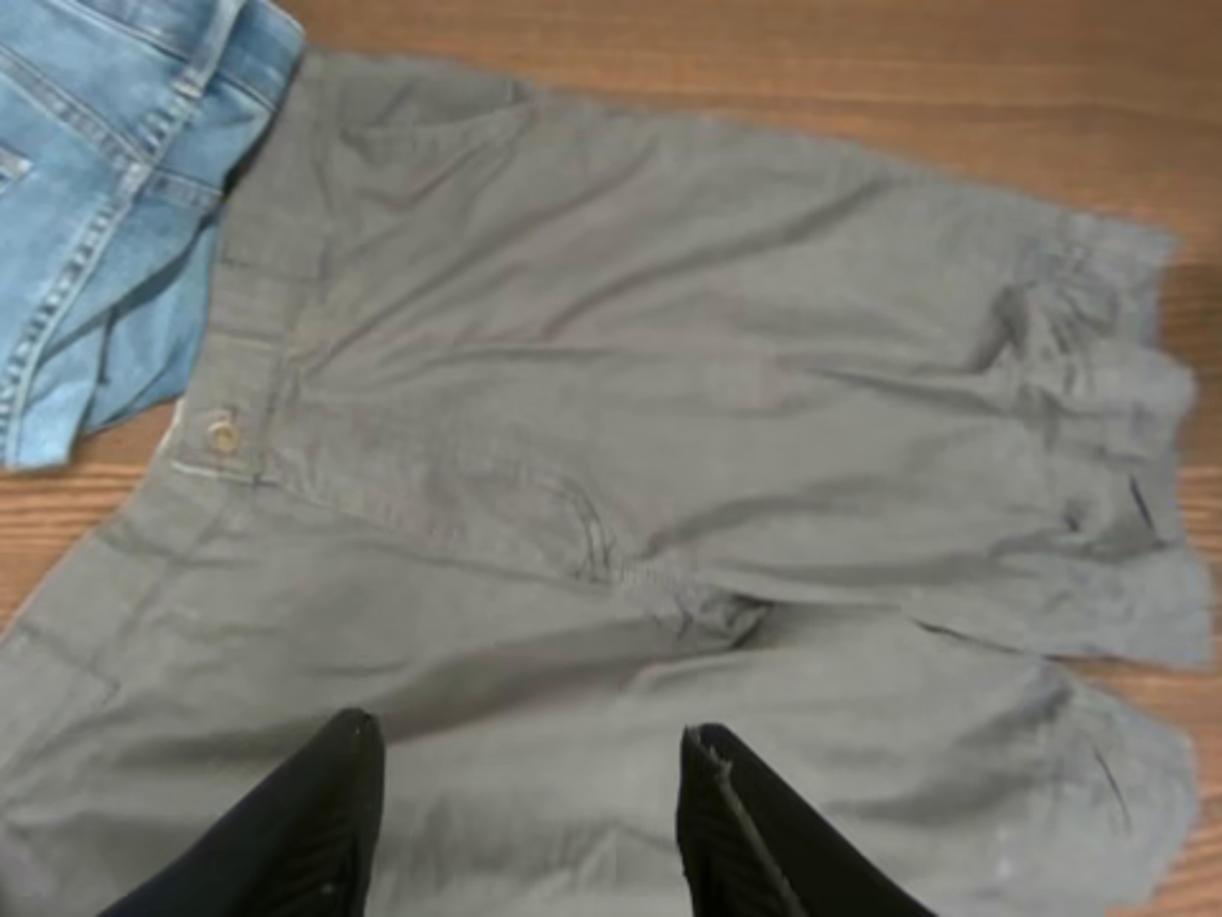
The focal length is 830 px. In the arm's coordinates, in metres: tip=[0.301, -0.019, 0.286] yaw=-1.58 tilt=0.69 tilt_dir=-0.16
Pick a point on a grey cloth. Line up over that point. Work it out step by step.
Grey cloth: at (668, 444)
Where the gripper would land: (450, 671)
Error right in the picture ≈ 0.104 m
Error up in the picture ≈ 0.111 m
Picture right, in the arm's axes = (cos(yaw), sin(yaw)) = (cos(-1.58), sin(-1.58)) = (-0.009, -1.000)
Picture up, in the arm's axes = (-sin(yaw), cos(yaw)) = (1.000, -0.009)
Move = error right × picture right + error up × picture up = 0.104 × (-0.009, -1.000) + 0.111 × (1.000, -0.009) = (0.110, -0.105) m
Goal = tip + move = (0.301, -0.019) + (0.110, -0.105) = (0.411, -0.124) m
Distance to move = √(0.110² + (-0.105)²) = 0.152 m
Already lined up (within 0.02 m)? 0.152 ≥ 0.02, so no
